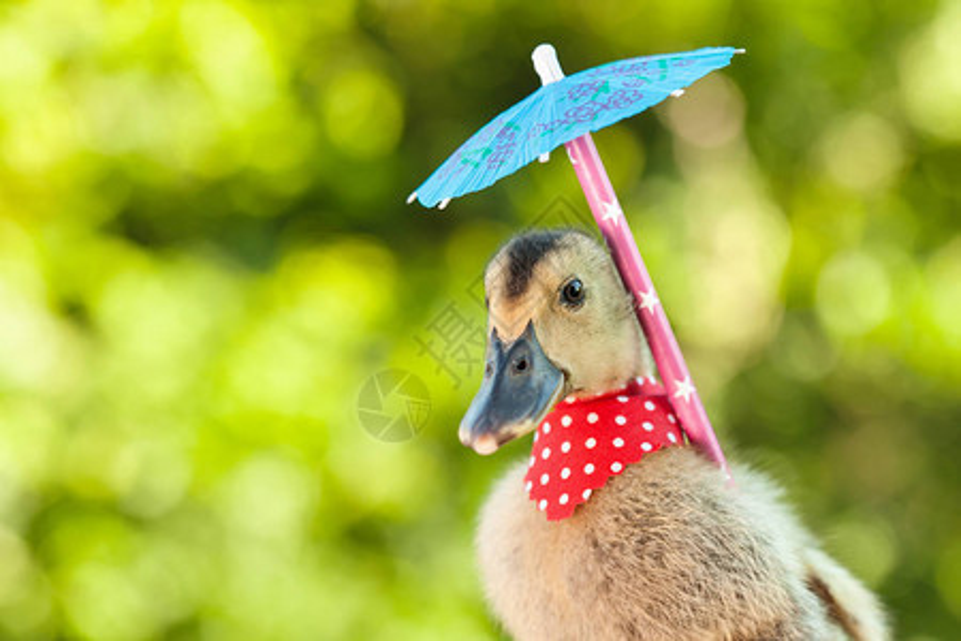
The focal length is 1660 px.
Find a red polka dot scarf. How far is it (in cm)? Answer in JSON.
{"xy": [596, 443], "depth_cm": 36.2}
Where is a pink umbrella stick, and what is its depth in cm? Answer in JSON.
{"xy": [637, 276], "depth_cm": 36.6}
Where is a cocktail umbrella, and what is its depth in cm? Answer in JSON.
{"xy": [571, 131], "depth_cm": 33.1}
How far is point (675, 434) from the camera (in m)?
0.367
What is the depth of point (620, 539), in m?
0.356
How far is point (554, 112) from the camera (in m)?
0.339
